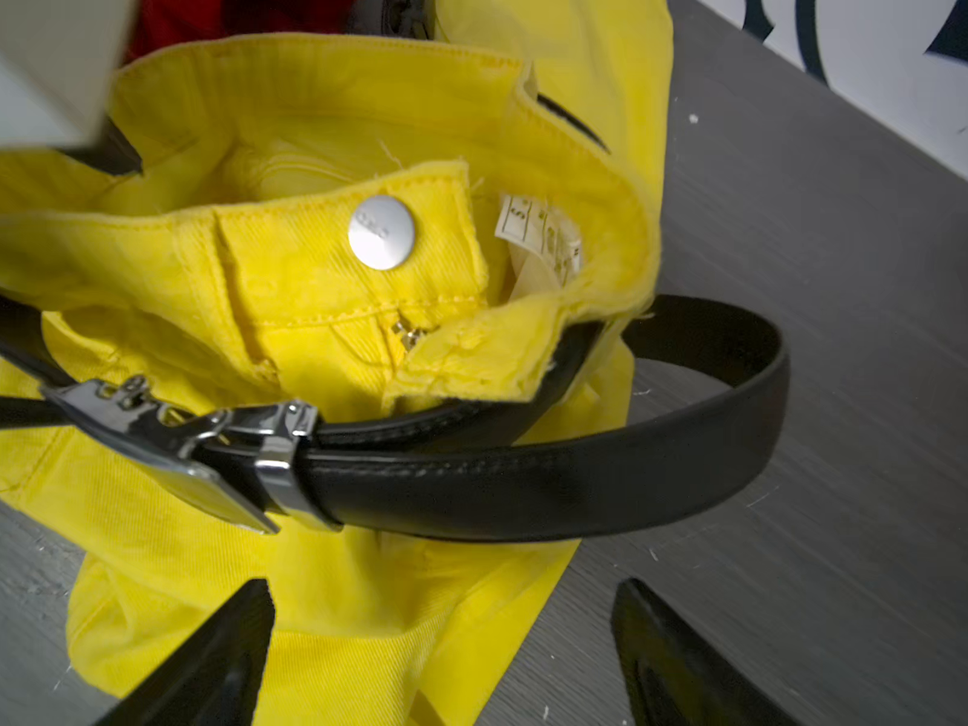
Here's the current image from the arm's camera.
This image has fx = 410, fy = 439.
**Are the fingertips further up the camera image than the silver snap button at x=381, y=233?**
No.

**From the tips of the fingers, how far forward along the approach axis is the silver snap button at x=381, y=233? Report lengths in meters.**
~0.055 m.

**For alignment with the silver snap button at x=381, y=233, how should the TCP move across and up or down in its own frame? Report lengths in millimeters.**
Left by 21 mm; up by 68 mm.

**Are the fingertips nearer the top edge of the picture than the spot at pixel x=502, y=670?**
Yes.

